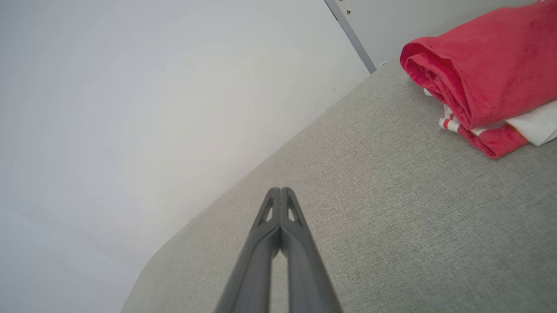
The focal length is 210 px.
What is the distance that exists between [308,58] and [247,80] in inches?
7.10

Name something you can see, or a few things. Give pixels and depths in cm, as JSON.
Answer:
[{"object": "garment", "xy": [483, 74], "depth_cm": 17.6}]

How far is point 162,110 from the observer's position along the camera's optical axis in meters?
0.635

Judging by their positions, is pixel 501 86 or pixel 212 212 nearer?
pixel 501 86

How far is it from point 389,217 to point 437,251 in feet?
0.145

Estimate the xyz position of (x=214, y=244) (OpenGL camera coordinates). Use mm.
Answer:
(-107, -123, -360)

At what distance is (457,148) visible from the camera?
0.185 m

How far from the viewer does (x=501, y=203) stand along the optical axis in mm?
142

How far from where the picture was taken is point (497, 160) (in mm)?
159

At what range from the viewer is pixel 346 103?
372 millimetres

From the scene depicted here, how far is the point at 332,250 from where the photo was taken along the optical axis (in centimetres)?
20.7

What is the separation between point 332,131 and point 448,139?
0.163 metres

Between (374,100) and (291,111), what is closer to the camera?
(374,100)

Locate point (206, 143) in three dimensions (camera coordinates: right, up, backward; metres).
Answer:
(-0.232, 0.093, -0.703)

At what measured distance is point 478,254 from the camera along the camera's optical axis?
135 mm

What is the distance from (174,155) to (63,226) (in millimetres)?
587

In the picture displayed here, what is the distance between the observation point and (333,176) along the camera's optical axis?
266 mm
